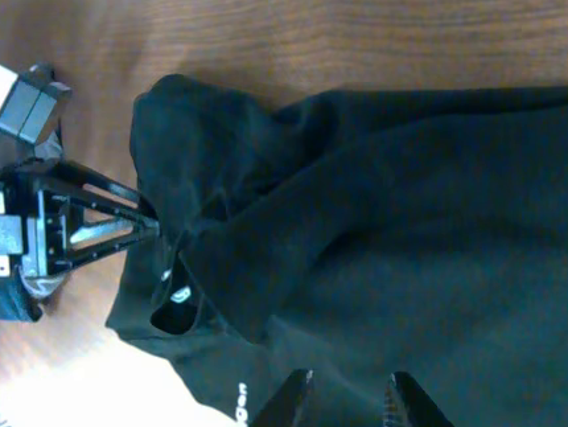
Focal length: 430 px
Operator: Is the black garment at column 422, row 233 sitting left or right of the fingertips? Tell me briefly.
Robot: Right for the black garment at column 422, row 233.
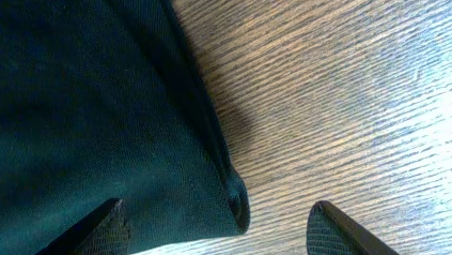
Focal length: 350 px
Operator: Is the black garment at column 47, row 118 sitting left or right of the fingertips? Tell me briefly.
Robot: Left for the black garment at column 47, row 118.
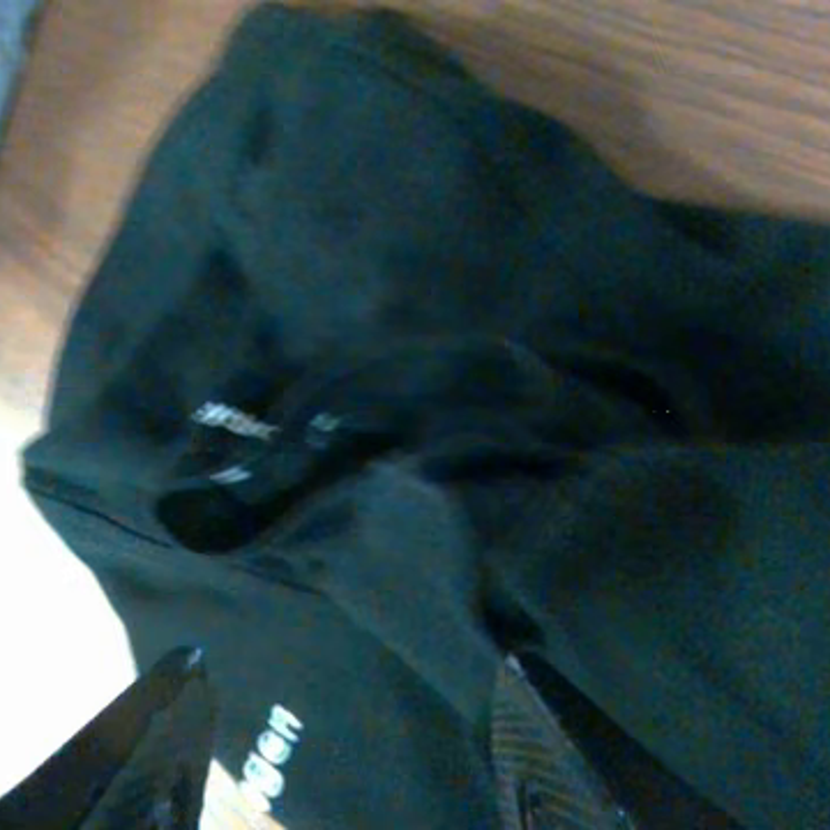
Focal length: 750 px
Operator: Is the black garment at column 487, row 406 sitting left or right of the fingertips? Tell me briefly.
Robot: Right for the black garment at column 487, row 406.
